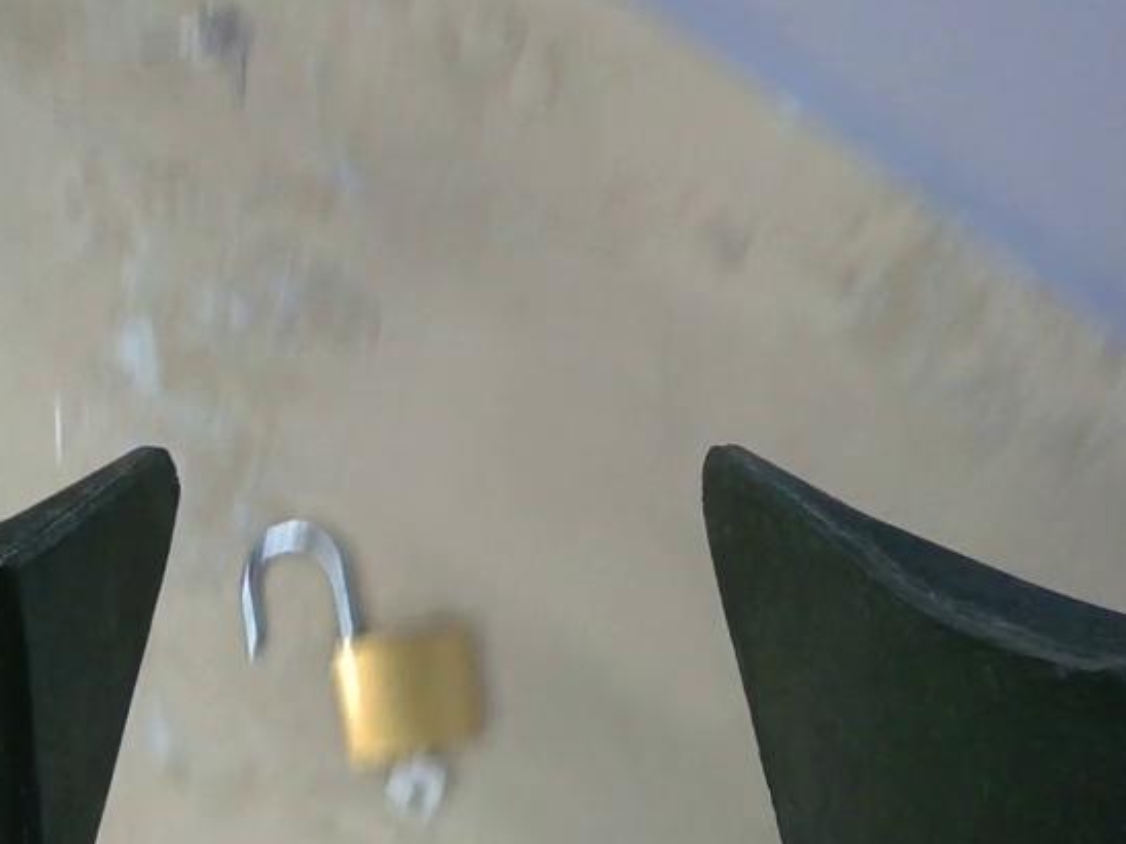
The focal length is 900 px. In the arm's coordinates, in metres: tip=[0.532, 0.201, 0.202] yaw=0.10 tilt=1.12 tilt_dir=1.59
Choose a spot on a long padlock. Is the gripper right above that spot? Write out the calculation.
Long padlock: pixel (409, 695)
Spot straight below the gripper: (358, 518)
Gap right in the image ≈ 0.019 m
Gap up in the image ≈ -0.061 m
Image right, in the arm's axes = (cos(yaw), sin(yaw)) = (cos(0.10), sin(0.10)) = (0.995, 0.100)
Image up, in the arm's axes = (-sin(yaw), cos(yaw)) = (-0.100, 0.995)
Move = gap right × image right + gap up × image up = 0.019 × (0.995, 0.100) + (-0.061) × (-0.100, 0.995) = (0.025, -0.059) m
New position = tip + move = (0.532, 0.201) + (0.025, -0.059) = (0.557, 0.142) m
Distance to move = √(0.025² + (-0.059)²) = 0.064 m
Lined up (within 0.02 m)? 0.064 ≥ 0.02, so no
